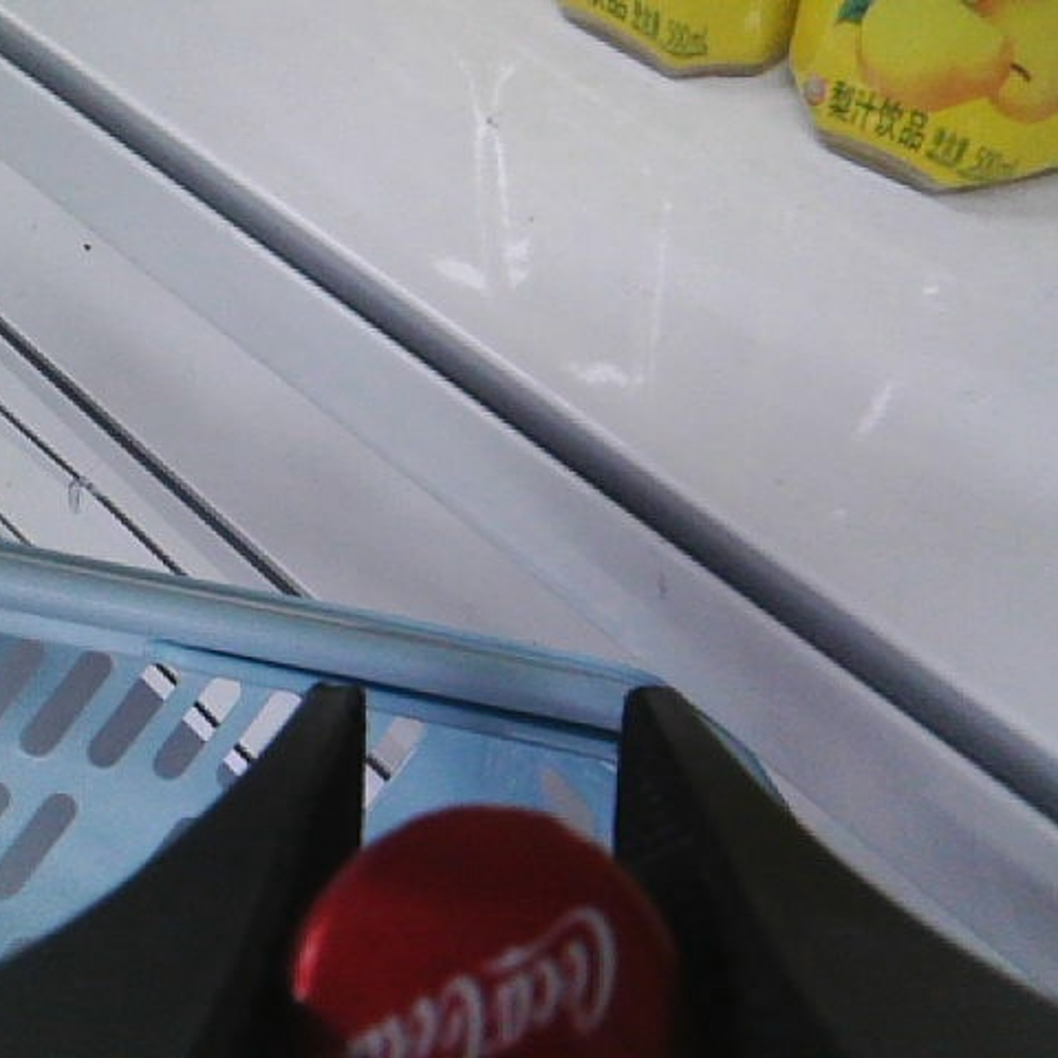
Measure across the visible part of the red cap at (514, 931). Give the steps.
Actual size: about 2.5 cm
Opposite edges: (303, 931), (664, 931)
Size in the image = 664 - 303 = 361 px
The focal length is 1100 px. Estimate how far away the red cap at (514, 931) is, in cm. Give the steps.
Distance from the camera = focal length * actual size / size in the image = 1100 * 2.5 / 361 = 7.6 cm
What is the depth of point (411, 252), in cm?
22.0
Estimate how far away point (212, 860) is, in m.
0.081
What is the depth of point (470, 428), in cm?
21.0
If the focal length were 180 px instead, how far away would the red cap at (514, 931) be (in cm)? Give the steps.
Distance from the camera = focal length * actual size / size in the image = 180 * 2.5 / 361 = 1.2 cm
